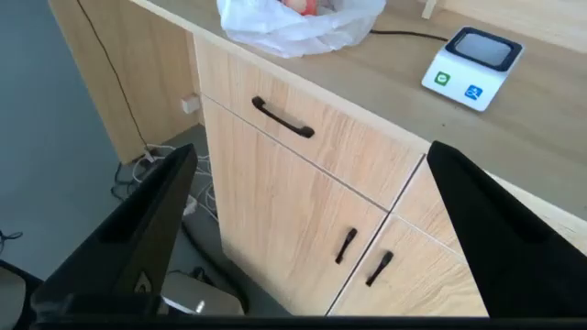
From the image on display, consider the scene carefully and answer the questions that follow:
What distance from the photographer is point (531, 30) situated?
0.529 meters

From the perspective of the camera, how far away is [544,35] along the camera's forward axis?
52.2 centimetres

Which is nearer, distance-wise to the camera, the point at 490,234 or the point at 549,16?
the point at 490,234

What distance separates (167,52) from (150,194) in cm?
138.2

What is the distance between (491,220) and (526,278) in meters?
0.018

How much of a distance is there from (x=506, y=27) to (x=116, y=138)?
1.428 m

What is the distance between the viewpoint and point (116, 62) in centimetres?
114.9

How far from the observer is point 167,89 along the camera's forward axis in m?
1.392

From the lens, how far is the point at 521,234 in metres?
0.080

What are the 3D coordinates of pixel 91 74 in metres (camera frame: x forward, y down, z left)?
(1.110, -0.336, 0.752)

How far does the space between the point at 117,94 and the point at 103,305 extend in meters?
1.389

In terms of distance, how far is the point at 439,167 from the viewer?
11.5cm

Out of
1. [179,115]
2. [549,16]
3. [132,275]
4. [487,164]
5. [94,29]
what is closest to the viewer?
[132,275]

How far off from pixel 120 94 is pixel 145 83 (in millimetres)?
113

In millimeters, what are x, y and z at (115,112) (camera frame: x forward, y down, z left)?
(1263, -221, 751)

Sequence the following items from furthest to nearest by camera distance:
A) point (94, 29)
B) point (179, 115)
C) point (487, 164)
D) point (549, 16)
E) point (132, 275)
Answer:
point (179, 115) > point (94, 29) > point (549, 16) > point (487, 164) > point (132, 275)

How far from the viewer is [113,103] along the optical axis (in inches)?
48.55

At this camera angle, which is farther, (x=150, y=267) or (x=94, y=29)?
(x=94, y=29)

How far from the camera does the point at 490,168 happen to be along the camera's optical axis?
1.109 ft

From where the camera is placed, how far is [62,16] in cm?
94.5

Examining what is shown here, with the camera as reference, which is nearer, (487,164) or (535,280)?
(535,280)

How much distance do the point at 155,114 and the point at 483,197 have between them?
1.527 meters

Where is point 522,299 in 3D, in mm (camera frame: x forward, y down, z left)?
(74, 34, -57)
